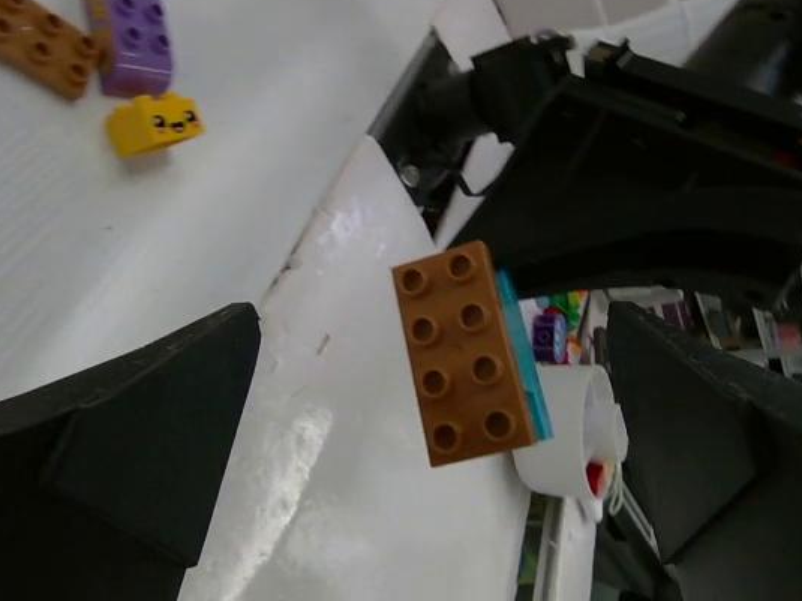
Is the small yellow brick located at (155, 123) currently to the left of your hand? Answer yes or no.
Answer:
yes
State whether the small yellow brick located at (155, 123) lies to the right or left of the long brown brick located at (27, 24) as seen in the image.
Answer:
right
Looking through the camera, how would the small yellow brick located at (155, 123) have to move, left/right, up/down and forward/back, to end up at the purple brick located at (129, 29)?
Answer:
left by 1.6 centimeters, up by 4.8 centimeters, forward by 0.6 centimeters
